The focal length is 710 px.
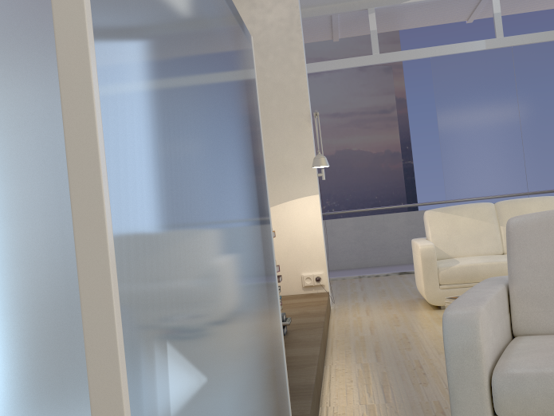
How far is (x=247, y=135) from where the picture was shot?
197 cm

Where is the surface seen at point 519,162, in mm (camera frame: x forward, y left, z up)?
(9116, -3035, 568)

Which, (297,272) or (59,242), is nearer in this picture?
(59,242)

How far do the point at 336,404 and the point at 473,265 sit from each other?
295 centimetres

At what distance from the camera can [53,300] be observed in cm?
73

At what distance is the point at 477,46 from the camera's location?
9131 millimetres

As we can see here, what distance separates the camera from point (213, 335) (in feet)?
3.97

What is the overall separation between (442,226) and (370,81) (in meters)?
9.66

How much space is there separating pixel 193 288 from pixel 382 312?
5340mm

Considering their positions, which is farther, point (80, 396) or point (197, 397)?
point (197, 397)

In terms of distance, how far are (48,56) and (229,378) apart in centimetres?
77

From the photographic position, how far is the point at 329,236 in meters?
10.4

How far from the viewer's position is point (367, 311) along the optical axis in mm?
6401

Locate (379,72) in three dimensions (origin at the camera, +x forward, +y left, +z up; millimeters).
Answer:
(16035, -2298, 3052)

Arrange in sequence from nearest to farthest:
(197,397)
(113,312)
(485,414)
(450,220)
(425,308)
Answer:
1. (113,312)
2. (197,397)
3. (485,414)
4. (425,308)
5. (450,220)

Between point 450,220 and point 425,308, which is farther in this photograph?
point 450,220

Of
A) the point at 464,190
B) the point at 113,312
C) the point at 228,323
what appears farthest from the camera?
the point at 464,190

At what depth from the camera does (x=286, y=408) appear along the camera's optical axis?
7.39 feet

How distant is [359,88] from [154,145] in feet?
49.5

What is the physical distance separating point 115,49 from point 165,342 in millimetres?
370

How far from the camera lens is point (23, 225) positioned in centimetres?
73

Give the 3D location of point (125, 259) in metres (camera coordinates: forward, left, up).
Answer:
(0.77, 0.17, -0.06)

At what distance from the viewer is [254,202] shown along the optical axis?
1982mm
